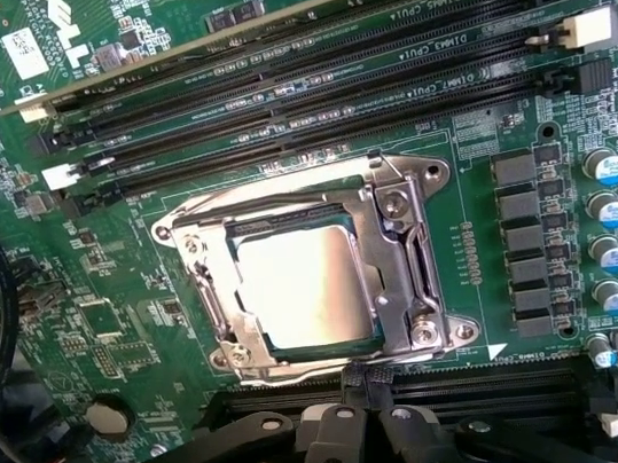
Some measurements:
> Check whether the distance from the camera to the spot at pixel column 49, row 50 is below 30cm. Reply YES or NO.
YES.
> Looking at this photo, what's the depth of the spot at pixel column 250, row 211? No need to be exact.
15cm.
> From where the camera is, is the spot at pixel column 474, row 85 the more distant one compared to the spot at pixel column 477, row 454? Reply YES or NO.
YES.
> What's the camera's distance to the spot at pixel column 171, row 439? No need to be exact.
21cm.
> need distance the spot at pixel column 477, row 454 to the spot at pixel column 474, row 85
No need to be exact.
9cm.
